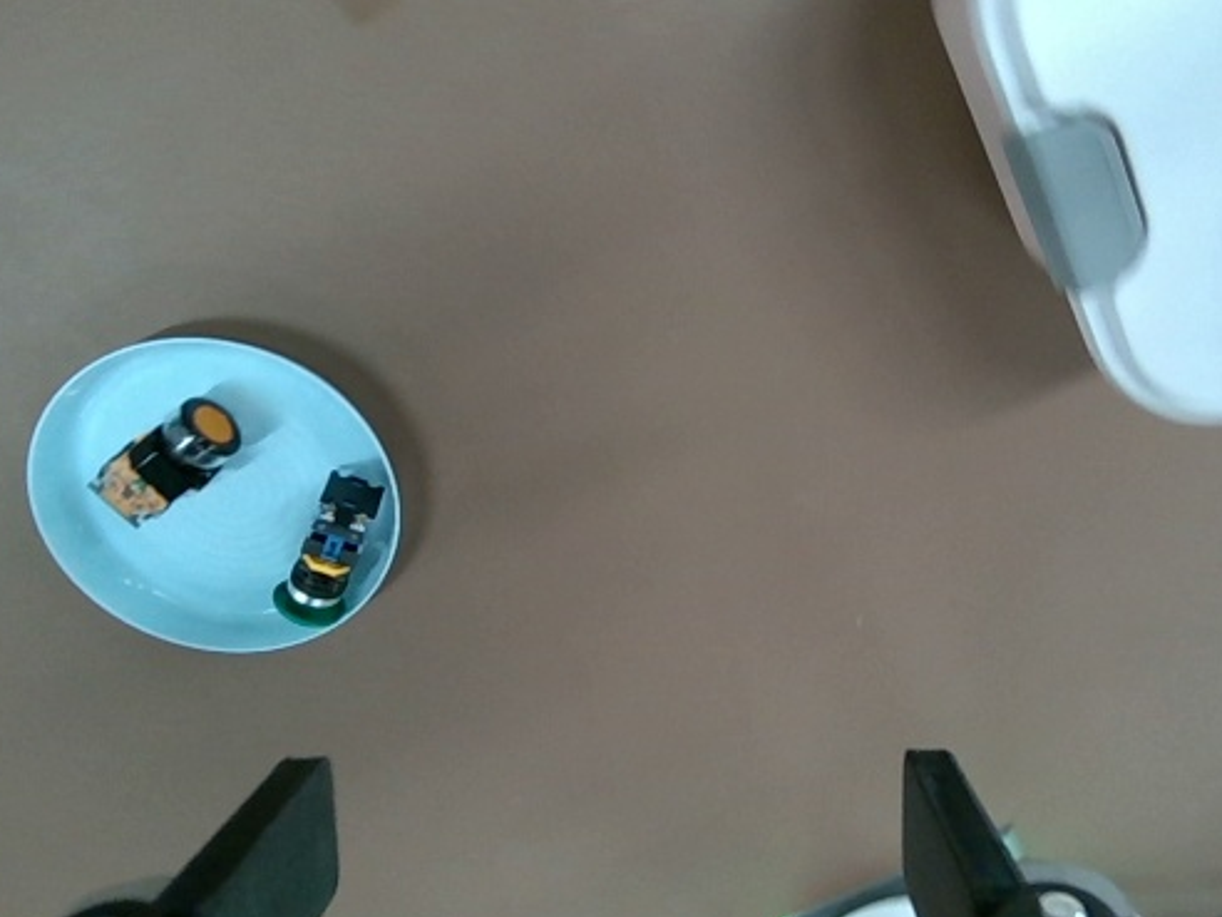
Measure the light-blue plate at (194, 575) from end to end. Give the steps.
Real size ≈ 18.9 cm
Opposite edges: (30, 449), (398, 541)
Apparent size = sqrt((398 - 30)^2 + (541 - 449)^2) = 379 px
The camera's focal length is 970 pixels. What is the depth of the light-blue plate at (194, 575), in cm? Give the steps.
Distance = focal length * real size / apparent size = 970 * 18.9 / 379 = 48.4 cm
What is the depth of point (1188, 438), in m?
0.550
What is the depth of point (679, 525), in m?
0.546
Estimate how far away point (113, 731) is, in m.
0.572
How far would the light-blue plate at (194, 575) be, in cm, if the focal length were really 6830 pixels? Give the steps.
Distance = focal length * real size / apparent size = 6830 * 18.9 / 379 = 340.6 cm
